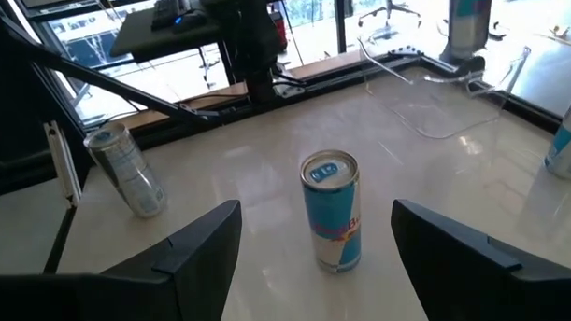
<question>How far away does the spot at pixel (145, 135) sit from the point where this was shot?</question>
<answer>about 632 mm</answer>
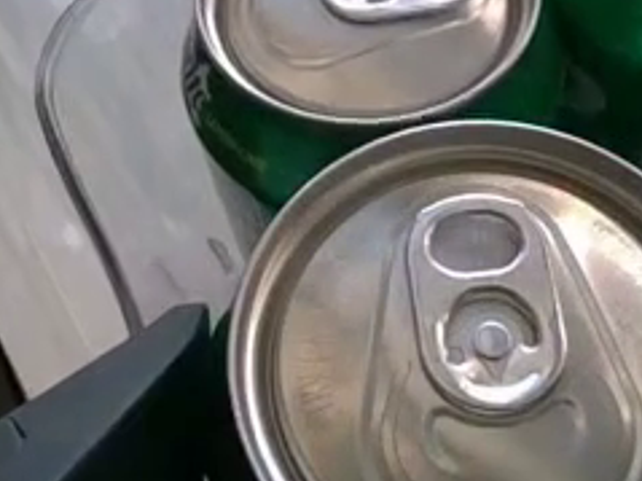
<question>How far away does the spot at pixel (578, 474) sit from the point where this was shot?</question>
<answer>about 83 mm</answer>
